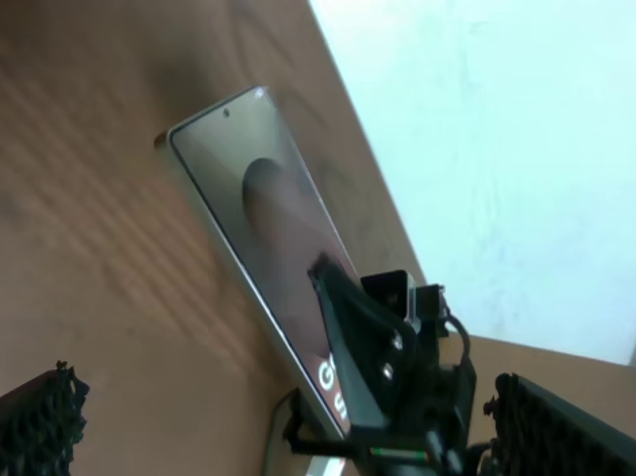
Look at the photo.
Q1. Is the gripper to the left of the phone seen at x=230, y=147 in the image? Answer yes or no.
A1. no

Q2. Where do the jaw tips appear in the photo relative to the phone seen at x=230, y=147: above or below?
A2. below

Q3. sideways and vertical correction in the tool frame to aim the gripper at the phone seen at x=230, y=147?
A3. left 2.8 centimeters, then up 2.6 centimeters

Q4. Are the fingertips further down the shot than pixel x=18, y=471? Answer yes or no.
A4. no

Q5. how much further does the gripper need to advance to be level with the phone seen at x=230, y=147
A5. ~11.8 centimeters

